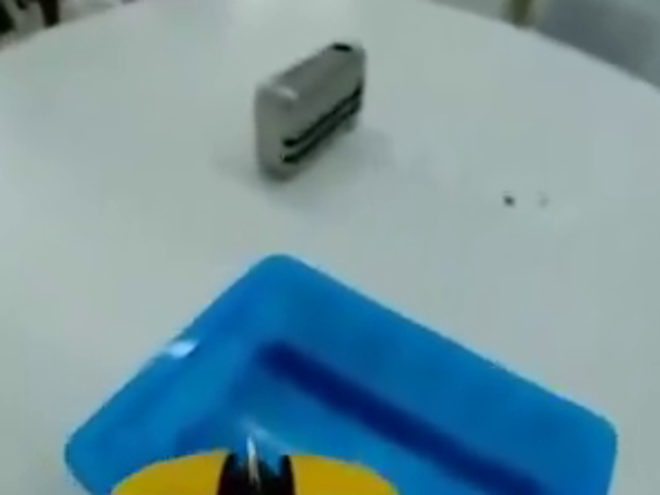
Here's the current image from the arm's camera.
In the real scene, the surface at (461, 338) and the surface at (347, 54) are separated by 225 millimeters, point to point.
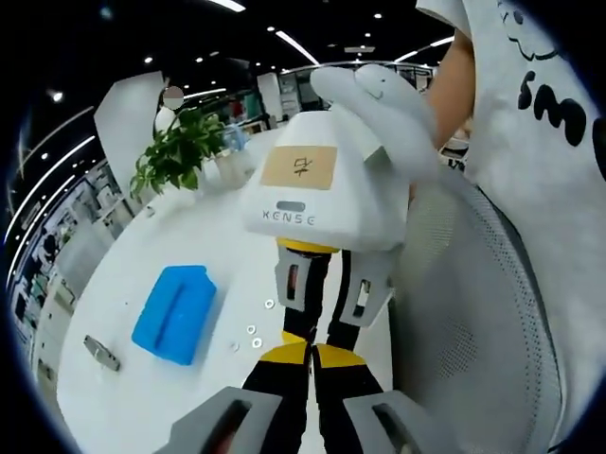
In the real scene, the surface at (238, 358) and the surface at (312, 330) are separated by 162 millimeters, point to point.
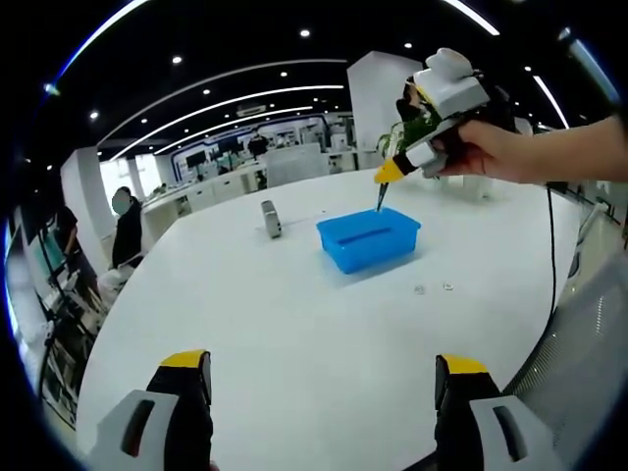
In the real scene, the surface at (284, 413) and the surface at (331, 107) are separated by 5946 millimeters, point to point.
